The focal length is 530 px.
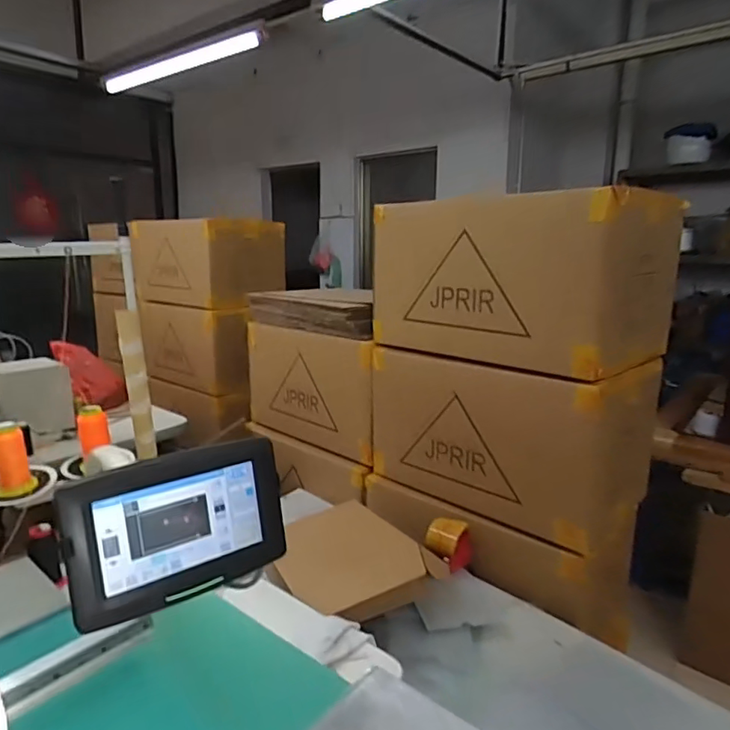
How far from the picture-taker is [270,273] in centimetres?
234.5

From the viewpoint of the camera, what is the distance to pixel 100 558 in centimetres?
47.1

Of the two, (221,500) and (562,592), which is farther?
(562,592)

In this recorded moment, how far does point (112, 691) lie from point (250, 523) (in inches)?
9.65

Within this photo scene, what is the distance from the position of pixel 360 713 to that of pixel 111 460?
45.0 centimetres

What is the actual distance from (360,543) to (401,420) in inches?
16.17

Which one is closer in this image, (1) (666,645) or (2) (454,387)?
(2) (454,387)

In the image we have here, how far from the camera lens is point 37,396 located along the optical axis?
5.814 feet

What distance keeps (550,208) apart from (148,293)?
6.111 feet

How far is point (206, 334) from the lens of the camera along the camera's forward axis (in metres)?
2.192

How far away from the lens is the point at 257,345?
71.17 inches

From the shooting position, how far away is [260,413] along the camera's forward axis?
6.062ft

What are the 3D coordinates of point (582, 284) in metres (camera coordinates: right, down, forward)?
(0.397, -0.147, 0.973)

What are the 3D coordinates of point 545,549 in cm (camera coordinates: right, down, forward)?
(38.4, 39.2, 113.1)

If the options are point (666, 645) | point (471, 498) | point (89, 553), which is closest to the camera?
point (89, 553)

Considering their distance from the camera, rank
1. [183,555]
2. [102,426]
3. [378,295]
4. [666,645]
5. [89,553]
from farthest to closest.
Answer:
1. [666,645]
2. [378,295]
3. [102,426]
4. [183,555]
5. [89,553]

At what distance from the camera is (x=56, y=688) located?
560 mm

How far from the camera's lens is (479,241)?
117.2cm

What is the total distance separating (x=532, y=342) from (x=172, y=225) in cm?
165.5

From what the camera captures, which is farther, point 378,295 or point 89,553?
point 378,295

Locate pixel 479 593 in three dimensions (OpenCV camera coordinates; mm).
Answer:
(227, 455, 1059)

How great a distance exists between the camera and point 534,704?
79.1 cm

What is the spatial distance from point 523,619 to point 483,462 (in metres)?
0.329
